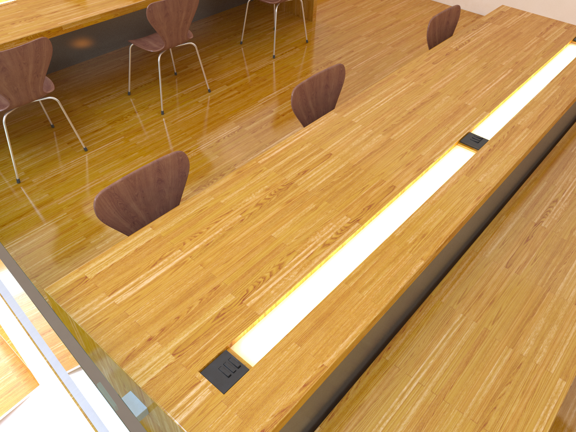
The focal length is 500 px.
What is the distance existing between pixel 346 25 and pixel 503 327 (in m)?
3.41

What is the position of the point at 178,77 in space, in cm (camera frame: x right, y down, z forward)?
(-80, -101, 362)

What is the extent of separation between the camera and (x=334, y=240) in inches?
63.1

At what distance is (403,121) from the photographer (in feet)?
7.05

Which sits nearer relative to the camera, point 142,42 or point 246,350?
point 246,350

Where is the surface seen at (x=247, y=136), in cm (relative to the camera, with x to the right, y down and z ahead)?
(-25, -49, 309)

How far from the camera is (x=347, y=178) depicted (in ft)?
6.05

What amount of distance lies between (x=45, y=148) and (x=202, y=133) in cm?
92

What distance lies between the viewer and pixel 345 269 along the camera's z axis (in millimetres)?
1545

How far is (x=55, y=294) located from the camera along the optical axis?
1409mm

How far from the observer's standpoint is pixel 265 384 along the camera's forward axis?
4.04 ft

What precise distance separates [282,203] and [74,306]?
73 cm

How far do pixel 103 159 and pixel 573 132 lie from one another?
2.62 m

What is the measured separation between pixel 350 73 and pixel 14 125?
2320mm

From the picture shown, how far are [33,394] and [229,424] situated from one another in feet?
15.5

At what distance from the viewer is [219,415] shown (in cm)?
117

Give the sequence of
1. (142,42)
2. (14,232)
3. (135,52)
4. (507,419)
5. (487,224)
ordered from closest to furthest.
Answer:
(507,419) → (487,224) → (14,232) → (142,42) → (135,52)

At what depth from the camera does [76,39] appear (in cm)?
363

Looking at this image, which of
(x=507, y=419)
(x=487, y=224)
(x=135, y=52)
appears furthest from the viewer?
(x=135, y=52)

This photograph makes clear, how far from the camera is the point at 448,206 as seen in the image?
1.75m

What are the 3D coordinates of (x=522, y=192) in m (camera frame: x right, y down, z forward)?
(1.09, -0.11, 2.32)

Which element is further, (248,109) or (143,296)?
(248,109)

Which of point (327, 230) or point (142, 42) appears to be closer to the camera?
point (327, 230)
